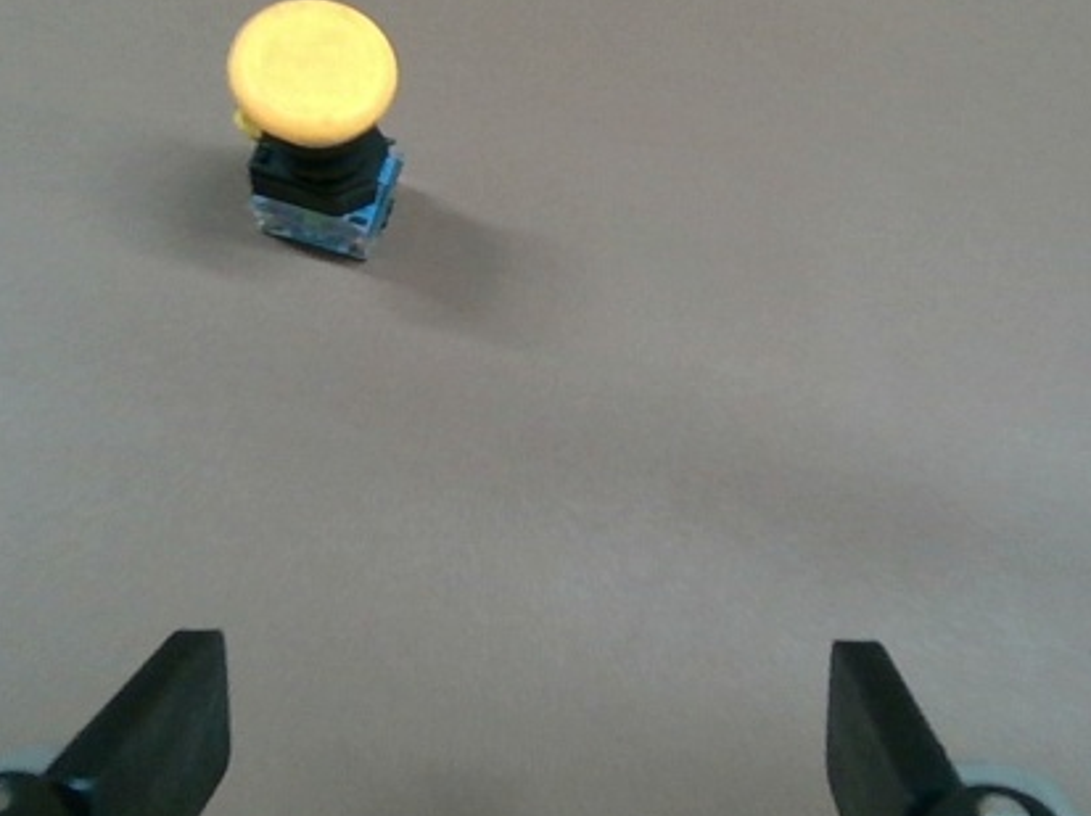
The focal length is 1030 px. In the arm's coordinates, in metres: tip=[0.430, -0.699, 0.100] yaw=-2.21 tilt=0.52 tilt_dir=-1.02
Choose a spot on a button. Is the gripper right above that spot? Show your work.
Button: pixel (315, 117)
Where the gripper would land: (470, 715)
Error right in the image: about -0.046 m
Error up in the image: about 0.127 m
Image right, in the arm's axes = (cos(yaw), sin(yaw)) = (cos(-2.21), sin(-2.21)) = (-0.597, -0.803)
Image up, in the arm's axes = (-sin(yaw), cos(yaw)) = (0.803, -0.597)
Move = error right * image right + error up * image up = -0.046 * (-0.597, -0.803) + 0.127 * (0.803, -0.597) = (0.129, -0.039) m
Goal = tip + move = (0.430, -0.699) + (0.129, -0.039) = (0.559, -0.738) m
Length of the move = sqrt(0.129^2 + (-0.039)^2) = 0.135 m
Lined up (within 0.02 m)? 0.135 >= 0.02, so no
